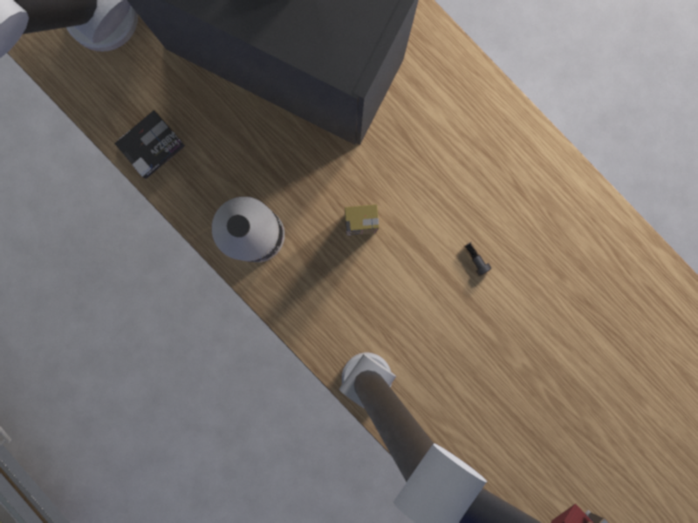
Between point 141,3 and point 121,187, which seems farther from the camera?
point 121,187

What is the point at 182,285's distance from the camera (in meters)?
2.752

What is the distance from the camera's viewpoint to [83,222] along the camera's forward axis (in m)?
2.754

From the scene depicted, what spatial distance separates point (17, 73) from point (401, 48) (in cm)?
147.5

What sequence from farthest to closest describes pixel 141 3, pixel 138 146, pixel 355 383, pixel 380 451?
pixel 380 451 > pixel 138 146 > pixel 355 383 > pixel 141 3

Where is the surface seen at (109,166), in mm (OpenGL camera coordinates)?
(-582, 230, -2756)

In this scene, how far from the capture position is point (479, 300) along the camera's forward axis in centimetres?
180.4

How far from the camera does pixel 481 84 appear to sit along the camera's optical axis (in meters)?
1.808

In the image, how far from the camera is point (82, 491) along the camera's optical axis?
108.08 inches

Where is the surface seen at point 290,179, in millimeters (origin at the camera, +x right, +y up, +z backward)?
(-94, 130, -1806)

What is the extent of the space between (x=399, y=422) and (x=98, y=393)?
1.625 m

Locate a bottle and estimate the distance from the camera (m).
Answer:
(247, 230), 1.494 m

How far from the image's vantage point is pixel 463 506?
1.021 m

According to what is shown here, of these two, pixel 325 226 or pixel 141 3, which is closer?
pixel 141 3

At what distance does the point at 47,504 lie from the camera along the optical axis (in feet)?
8.570

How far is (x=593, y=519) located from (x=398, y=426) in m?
0.364

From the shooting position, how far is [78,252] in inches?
108.40

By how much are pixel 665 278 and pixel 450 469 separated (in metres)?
0.906

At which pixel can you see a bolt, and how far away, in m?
(477, 260), 1.784 m
